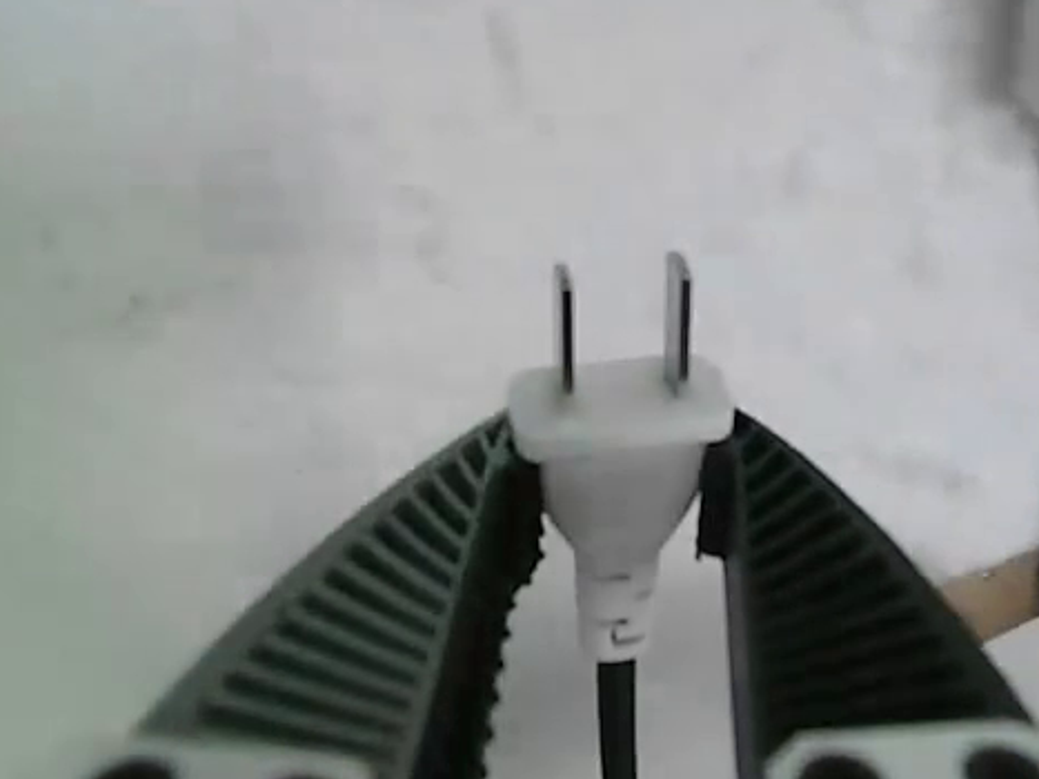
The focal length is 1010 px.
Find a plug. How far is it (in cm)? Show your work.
Position in the image: (615, 432)
Opposite edges: (540, 480), (733, 418)
Size in the image = √((733 − 540)² + (480 − 418)²) = 203 px
Real size ≈ 2.4 cm
Distance from the camera = focal length × real size / size in the image = 1010 × 2.4 / 203 = 11.9 cm
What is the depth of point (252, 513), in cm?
25.4
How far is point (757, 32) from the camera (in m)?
0.196
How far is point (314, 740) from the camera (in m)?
0.080
